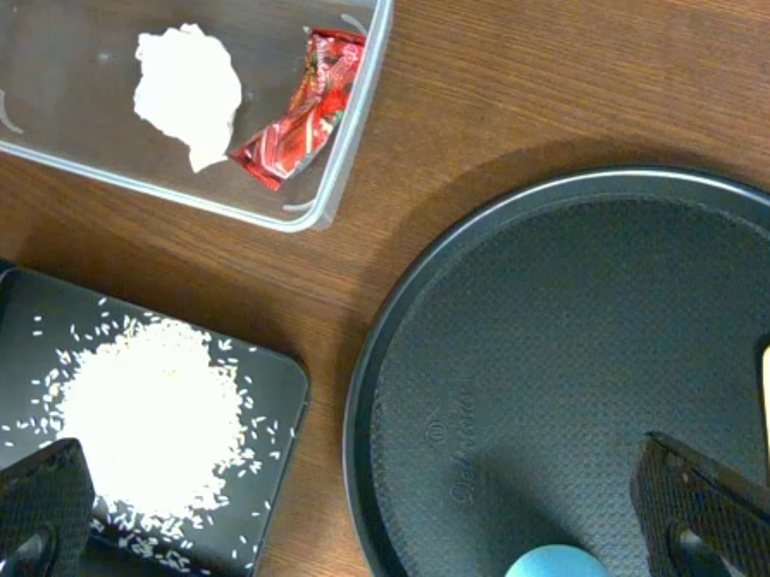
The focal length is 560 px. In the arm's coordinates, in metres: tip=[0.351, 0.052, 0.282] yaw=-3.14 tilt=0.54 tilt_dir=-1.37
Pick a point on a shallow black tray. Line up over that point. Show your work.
Shallow black tray: at (581, 319)
Going straight down, the gripper lands at: (415, 351)
Error right in the image ≈ 0.110 m
Error up in the image ≈ 0.023 m
Image right, in the arm's axes = (cos(yaw), sin(yaw)) = (cos(-3.14), sin(-3.14)) = (-1.000, -0.002)
Image up, in the arm's axes = (-sin(yaw), cos(yaw)) = (0.002, -1.000)
Move = error right · image right + error up · image up = 0.110 · (-1.000, -0.002) + 0.023 · (0.002, -1.000) = (-0.110, -0.023) m
Goal = tip + move = (0.351, 0.052) + (-0.110, -0.023) = (0.241, 0.029) m
Distance to move = √((-0.110)² + (-0.023)²) = 0.112 m
Lined up to begin with (within 0.02 m)? 0.112 ≥ 0.02, so no
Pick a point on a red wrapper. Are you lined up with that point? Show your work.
Red wrapper: at (279, 152)
Going straight down, the gripper lands at: (415, 351)
Error right in the image ≈ -0.090 m
Error up in the image ≈ 0.132 m
Image right, in the arm's axes = (cos(yaw), sin(yaw)) = (cos(-3.14), sin(-3.14)) = (-1.000, -0.002)
Image up, in the arm's axes = (-sin(yaw), cos(yaw)) = (0.002, -1.000)
Move = error right · image right + error up · image up = -0.090 · (-1.000, -0.002) + 0.132 · (0.002, -1.000) = (0.090, -0.132) m
Goal = tip + move = (0.351, 0.052) + (0.090, -0.132) = (0.441, -0.080) m
Distance to move = √(0.090² + (-0.132)²) = 0.160 m
Lined up (within 0.02 m)? 0.160 ≥ 0.02, so no
